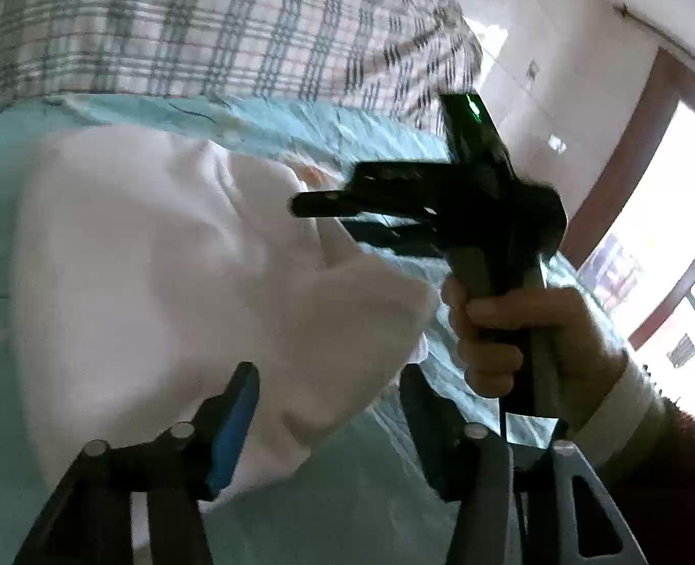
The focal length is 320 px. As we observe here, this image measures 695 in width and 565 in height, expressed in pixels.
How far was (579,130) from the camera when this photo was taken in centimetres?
131.5

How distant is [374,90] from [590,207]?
163.7 cm

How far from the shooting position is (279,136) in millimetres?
383

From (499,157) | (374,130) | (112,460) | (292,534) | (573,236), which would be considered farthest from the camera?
(573,236)

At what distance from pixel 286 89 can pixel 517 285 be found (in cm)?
45.3

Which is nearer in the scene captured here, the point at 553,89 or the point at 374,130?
the point at 374,130

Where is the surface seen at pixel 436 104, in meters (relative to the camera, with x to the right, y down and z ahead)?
(0.214, -0.413, 0.636)

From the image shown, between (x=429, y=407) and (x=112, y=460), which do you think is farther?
(x=429, y=407)

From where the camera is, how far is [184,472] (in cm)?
5.9

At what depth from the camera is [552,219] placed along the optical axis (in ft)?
0.471

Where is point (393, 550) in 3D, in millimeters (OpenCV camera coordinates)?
(31, 161, 139)

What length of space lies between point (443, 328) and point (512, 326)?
0.436ft

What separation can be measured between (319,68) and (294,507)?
563 millimetres

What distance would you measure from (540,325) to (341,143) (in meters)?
0.391

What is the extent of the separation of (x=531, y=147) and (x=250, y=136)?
170.3 centimetres

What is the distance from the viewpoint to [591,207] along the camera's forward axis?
140.8cm

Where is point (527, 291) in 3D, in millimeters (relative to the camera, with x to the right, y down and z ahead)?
(97, 5, 150)

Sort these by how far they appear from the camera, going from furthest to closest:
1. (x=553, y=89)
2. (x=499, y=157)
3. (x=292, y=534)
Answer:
1. (x=553, y=89)
2. (x=499, y=157)
3. (x=292, y=534)

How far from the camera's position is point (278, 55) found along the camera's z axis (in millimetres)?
379

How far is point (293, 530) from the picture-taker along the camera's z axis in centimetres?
13.8

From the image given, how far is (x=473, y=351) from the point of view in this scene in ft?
0.559

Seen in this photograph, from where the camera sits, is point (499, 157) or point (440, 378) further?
point (440, 378)

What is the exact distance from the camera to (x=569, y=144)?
4.571 feet
